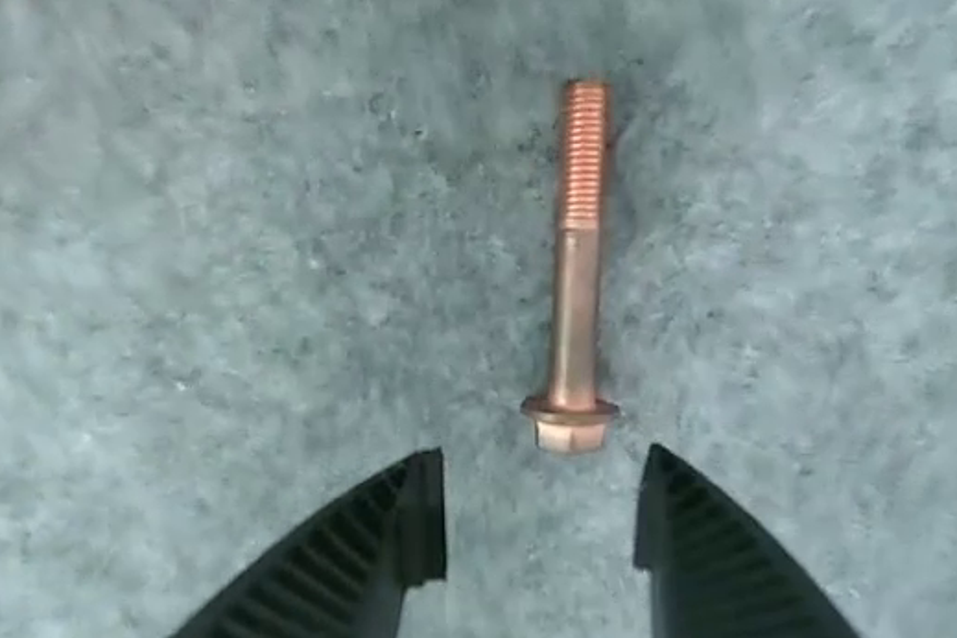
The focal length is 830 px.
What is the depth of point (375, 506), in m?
0.118
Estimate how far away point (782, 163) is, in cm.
17.7
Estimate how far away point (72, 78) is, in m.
0.167
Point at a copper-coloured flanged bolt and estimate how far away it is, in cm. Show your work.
Pixel: (574, 255)
Opposite edges: (570, 82), (570, 450)
Span in pixels = 450 − 82 = 368 px
Physical span ≈ 7.5 cm
Depth = focal length × physical span ÷ span in pixels = 830 × 7.5 ÷ 368 = 16.9 cm
